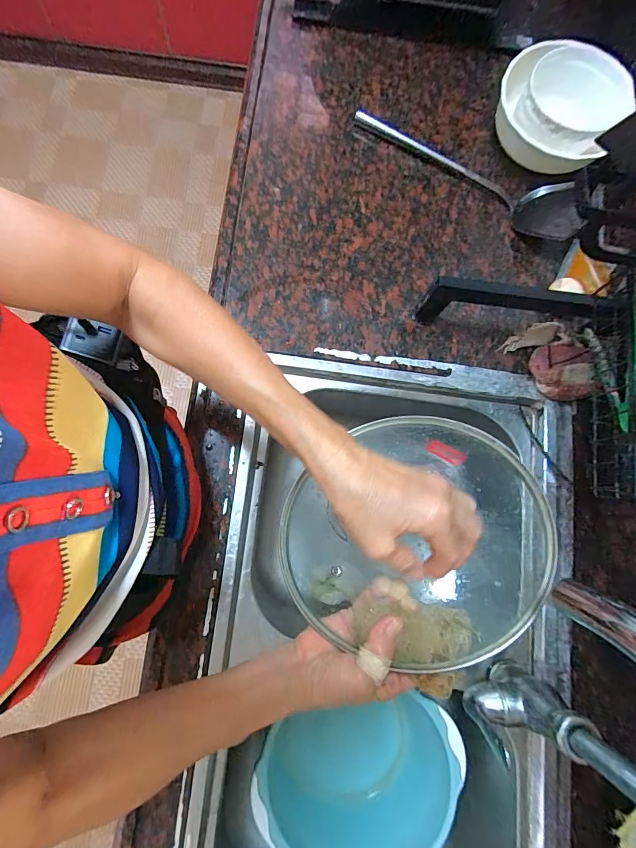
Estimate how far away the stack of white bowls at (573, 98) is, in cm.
57.4
